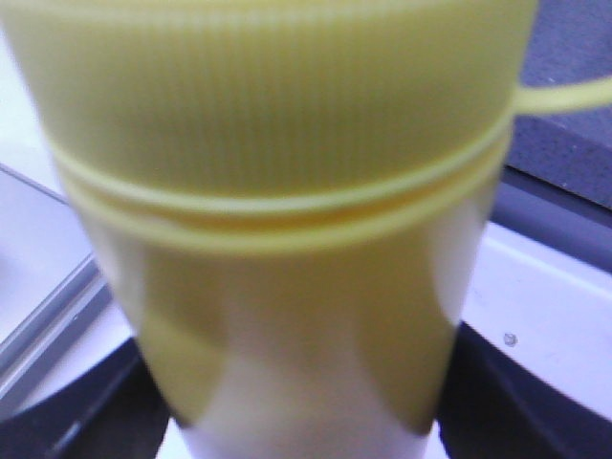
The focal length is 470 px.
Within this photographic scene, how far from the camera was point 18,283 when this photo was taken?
22.4 cm

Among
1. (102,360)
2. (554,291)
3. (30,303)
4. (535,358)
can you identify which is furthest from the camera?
(554,291)

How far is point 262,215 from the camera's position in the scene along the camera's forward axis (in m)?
0.06

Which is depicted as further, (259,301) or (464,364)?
(464,364)

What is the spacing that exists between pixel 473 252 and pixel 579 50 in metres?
0.30

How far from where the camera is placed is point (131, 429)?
8.6 centimetres

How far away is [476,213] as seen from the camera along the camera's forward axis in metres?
0.11

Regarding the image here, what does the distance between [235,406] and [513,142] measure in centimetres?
27.6

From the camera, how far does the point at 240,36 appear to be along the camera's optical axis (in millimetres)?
47

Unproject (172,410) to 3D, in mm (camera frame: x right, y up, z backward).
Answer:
(-26, -39, -96)

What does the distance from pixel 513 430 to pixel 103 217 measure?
0.232 feet

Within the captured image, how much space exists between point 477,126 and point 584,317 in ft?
0.96

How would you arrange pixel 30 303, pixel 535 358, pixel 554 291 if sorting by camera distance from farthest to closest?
pixel 554 291, pixel 535 358, pixel 30 303

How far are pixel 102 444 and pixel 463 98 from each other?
76 mm

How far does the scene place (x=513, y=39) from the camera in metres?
0.09

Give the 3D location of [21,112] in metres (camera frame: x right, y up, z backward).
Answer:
(-0.201, 0.076, -0.339)

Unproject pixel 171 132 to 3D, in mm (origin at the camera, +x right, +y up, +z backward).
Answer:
(-14, 9, -52)

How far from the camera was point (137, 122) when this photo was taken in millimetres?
52

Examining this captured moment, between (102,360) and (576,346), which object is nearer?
(102,360)

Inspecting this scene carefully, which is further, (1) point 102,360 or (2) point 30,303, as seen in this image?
(2) point 30,303

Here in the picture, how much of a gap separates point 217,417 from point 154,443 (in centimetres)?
2.6

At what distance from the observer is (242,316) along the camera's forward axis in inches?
2.48

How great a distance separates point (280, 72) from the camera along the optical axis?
0.05m
